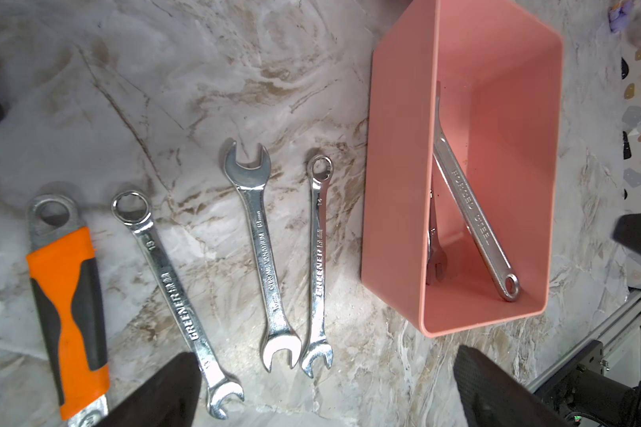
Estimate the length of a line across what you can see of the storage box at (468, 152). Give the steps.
Real size ~ 17.1 cm
Opposite edges: (368, 146), (556, 158)
Size in the image = sqrt((556 - 368)**2 + (158 - 146)**2) = 188 px
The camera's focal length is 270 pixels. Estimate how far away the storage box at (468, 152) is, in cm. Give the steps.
Distance from the camera = focal length * real size / size in the image = 270 * 17.1 / 188 = 24.6 cm
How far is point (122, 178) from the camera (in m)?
0.168
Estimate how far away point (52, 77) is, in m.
0.152
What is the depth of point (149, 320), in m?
0.178
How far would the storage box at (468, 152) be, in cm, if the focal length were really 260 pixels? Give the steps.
Distance from the camera = focal length * real size / size in the image = 260 * 17.1 / 188 = 23.6 cm
